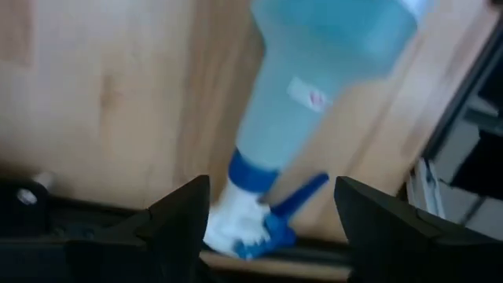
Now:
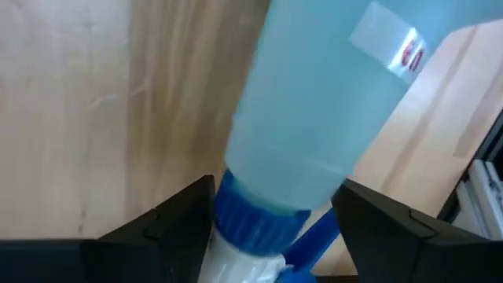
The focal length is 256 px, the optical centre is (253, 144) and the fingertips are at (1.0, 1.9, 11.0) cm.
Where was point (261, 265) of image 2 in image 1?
[250, 199]
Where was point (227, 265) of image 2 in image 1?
[231, 201]
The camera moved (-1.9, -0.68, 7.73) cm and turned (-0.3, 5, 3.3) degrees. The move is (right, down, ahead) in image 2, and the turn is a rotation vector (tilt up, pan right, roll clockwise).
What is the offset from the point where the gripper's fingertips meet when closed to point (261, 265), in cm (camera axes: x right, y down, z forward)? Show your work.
Same point in image 1: (250, 199)
Lens distortion: small
Corrected for the turn = (250, 199) rotated by (0.3, -5, -3.3) degrees = (231, 199)
Shift in y = 199 − 265 = -66 px
Pixels from centre = 199 − 144 = 55 px
Depth = (focal length × move down − pixels from centre × move ahead) ÷ shift = (256 × (-0.68) − 55 × 7.73) ÷ (-66) = (-174.08 − 425.15) ÷ (-66) = -599.23 ÷ (-66) = 9.1 cm
Right of the camera = (x − centre x) × depth ÷ focal length = (261 − 253) × 9.1 ÷ 256 = 0.3 cm
Down from the camera = (y − centre y) × depth ÷ focal length = (265 − 144) × 9.1 ÷ 256 = 4.3 cm
From the fingertips = (right, down, depth) − fingertips = (0.3, 4.3, 9.1) − (1.0, 1.9, 11.0) = (-0.7, 2.4, -1.9) cm
Would closing now pinch that exact spot? maybe
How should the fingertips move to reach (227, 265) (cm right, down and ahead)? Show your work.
Same point in image 1: (231, 201)
Lens distortion: small
Corrected for the turn = (231, 201) rotated by (0.3, -5, -3.3) degrees = (212, 202)
Shift in y = 202 − 265 = -63 px
Pixels from centre = 202 − 144 = 58 px
Depth = (focal length × move down − pixels from centre × move ahead) ÷ shift = (256 × (-0.68) − 58 × 7.73) ÷ (-63) = (-174.08 − 448.34) ÷ (-63) = -622.42 ÷ (-63) = 9.9 cm
Right of the camera = (x − centre x) × depth ÷ focal length = (227 − 253) × 9.9 ÷ 256 = -1.0 cm
Down from the camera = (y − centre y) × depth ÷ focal length = (265 − 144) × 9.9 ÷ 256 = 4.7 cm
From the fingertips = (right, down, depth) − fingertips = (-1.0, 4.7, 9.9) − (1.0, 1.9, 11.0) = (-2.0, 2.8, -1.1) cm
Would closing now pinch that exact spot? no
